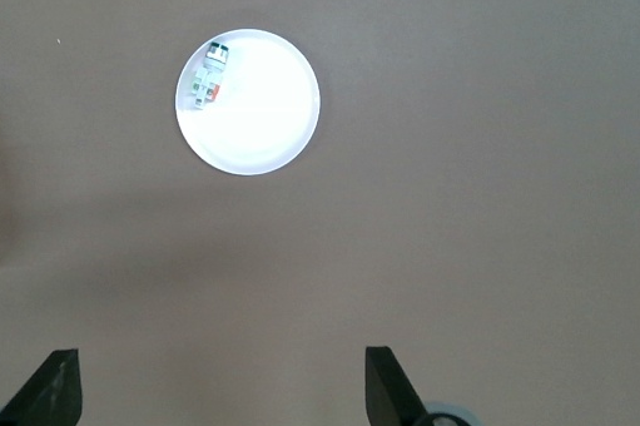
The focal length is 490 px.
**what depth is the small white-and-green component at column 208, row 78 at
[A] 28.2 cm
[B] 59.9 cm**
B

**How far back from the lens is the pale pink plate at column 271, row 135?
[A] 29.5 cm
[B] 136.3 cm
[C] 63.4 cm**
C

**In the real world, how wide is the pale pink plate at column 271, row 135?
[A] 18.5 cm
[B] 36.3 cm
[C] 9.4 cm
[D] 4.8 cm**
A

